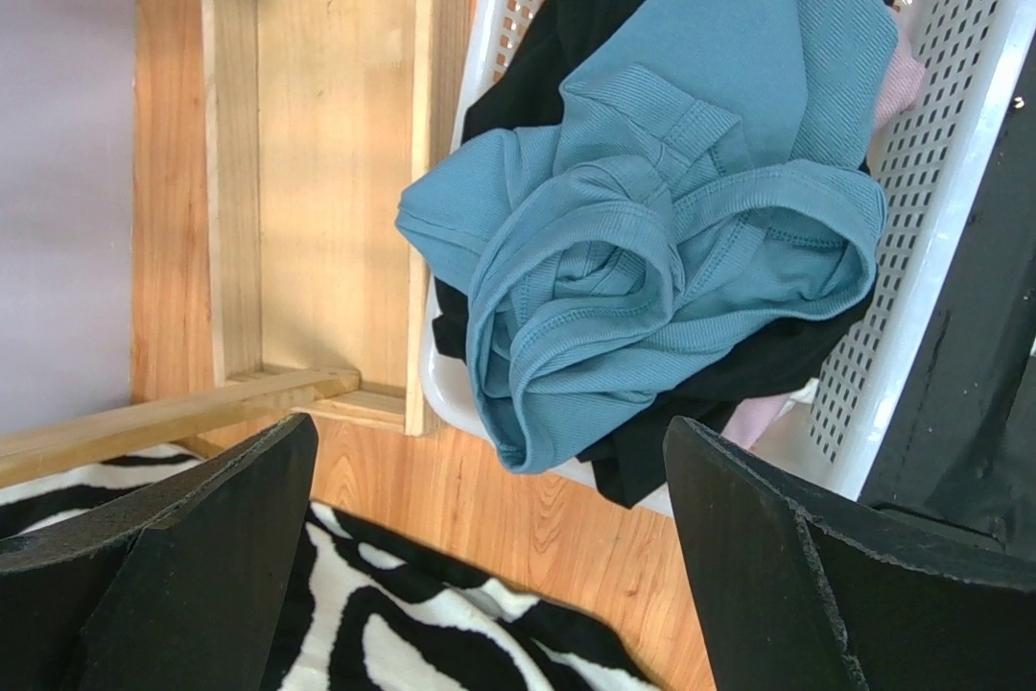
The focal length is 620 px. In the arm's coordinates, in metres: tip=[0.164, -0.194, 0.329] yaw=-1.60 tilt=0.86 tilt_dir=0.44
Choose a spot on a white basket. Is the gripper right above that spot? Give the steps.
White basket: pixel (972, 35)
Where the gripper would land: (670, 345)
Gap right in the image ≈ 0.123 m
Gap up in the image ≈ 0.151 m
Image right, in the arm's axes = (cos(yaw), sin(yaw)) = (cos(-1.60), sin(-1.60)) = (-0.029, -1.000)
Image up, in the arm's axes = (-sin(yaw), cos(yaw)) = (1.000, -0.029)
Move = gap right * image right + gap up * image up = 0.123 * (-0.029, -1.000) + 0.151 * (1.000, -0.029) = (0.147, -0.127) m
New position = tip + move = (0.164, -0.194) + (0.147, -0.127) = (0.311, -0.321) m
Distance to move = sqrt(0.147^2 + (-0.127)^2) = 0.194 m
Lined up (within 0.02 m)? 0.194 >= 0.02, so no
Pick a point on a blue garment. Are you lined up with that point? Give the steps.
Blue garment: pixel (648, 226)
Where the gripper would land: (670, 345)
Gap right in the image ≈ -0.001 m
Gap up in the image ≈ 0.057 m
Image right, in the arm's axes = (cos(yaw), sin(yaw)) = (cos(-1.60), sin(-1.60)) = (-0.029, -1.000)
Image up, in the arm's axes = (-sin(yaw), cos(yaw)) = (1.000, -0.029)
Move = gap right * image right + gap up * image up = -0.001 * (-0.029, -1.000) + 0.057 * (1.000, -0.029) = (0.057, -0.001) m
New position = tip + move = (0.164, -0.194) + (0.057, -0.001) = (0.221, -0.195) m
Distance to move = sqrt(0.057^2 + (-0.001)^2) = 0.057 m
Lined up (within 0.02 m)? 0.057 >= 0.02, so no
